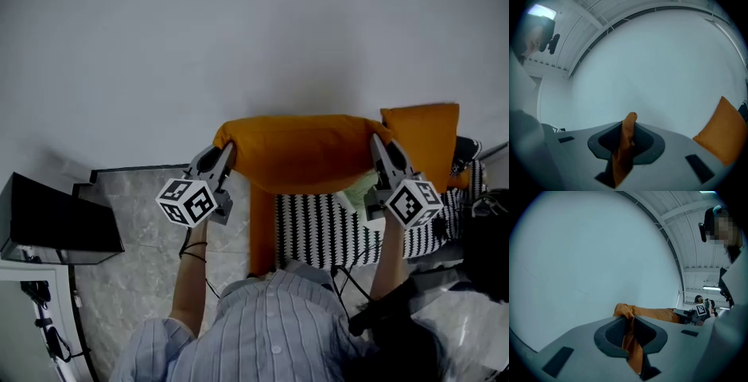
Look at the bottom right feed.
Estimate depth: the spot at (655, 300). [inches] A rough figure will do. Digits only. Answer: 29
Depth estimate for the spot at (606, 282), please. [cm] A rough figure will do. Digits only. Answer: 37
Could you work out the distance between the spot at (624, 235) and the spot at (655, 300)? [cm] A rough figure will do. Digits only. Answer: 86
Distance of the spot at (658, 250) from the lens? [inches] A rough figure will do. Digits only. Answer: 30
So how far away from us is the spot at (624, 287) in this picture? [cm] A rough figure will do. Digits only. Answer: 45
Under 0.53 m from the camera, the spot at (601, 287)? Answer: yes
